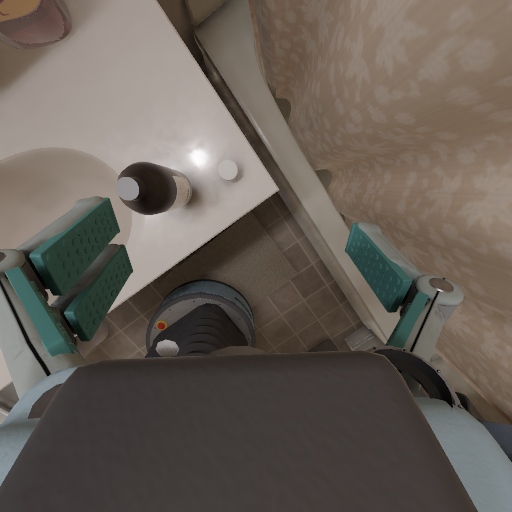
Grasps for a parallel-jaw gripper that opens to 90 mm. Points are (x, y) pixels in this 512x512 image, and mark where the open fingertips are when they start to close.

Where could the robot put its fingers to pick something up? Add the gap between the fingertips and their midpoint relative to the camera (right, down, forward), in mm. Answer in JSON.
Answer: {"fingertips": [[215, 178], [241, 162]], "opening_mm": 53, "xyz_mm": [-48, -148, 426]}

